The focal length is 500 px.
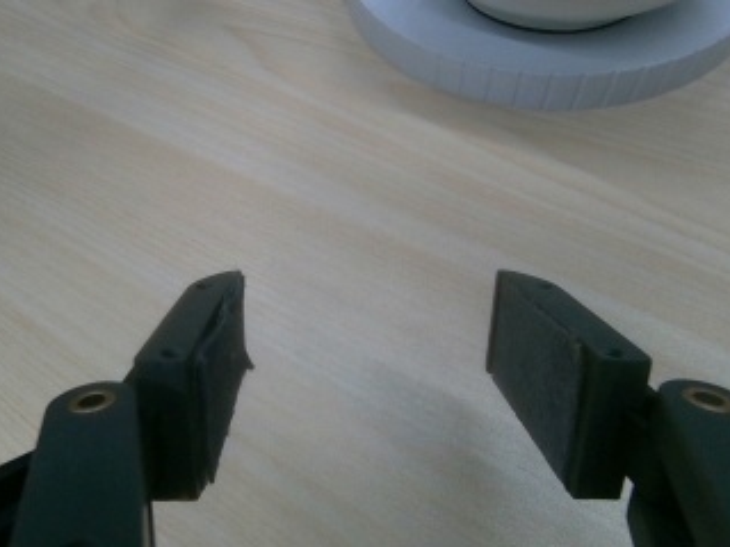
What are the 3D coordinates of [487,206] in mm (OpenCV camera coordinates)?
(40, -22, 167)

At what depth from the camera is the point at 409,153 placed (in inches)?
7.09

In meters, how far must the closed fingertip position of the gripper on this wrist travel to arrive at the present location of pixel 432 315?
0.04

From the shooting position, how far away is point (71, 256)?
164 millimetres

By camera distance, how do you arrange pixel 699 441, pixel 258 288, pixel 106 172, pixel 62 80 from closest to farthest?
pixel 699 441, pixel 258 288, pixel 106 172, pixel 62 80

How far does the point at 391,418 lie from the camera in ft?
0.44

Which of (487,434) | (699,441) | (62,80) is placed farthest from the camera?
(62,80)

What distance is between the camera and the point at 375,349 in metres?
0.14

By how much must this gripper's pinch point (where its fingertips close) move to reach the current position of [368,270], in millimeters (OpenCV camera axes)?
(2, -8, 44)

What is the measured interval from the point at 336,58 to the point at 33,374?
16.5cm

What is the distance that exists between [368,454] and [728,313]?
0.352 feet

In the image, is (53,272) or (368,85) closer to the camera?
(53,272)

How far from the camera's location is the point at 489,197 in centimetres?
16.9

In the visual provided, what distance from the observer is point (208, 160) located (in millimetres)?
183

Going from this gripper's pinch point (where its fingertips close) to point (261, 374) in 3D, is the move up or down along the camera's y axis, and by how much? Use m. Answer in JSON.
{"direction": "down", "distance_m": 0.023}

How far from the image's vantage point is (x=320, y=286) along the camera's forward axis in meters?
0.15

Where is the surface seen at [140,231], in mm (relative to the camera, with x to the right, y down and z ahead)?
(-79, -15, 168)

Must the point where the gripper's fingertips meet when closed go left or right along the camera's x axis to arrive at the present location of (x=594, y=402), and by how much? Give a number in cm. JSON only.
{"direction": "right", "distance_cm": 3.3}

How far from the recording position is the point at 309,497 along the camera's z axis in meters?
0.12

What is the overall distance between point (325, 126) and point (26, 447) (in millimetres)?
145

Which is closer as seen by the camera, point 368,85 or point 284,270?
point 284,270

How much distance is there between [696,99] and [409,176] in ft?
0.35

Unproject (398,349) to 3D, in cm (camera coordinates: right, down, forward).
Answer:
(0.9, 2.2, 14.3)

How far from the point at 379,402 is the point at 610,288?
0.248 ft

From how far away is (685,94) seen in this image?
0.19 m

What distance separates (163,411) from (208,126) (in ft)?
0.50
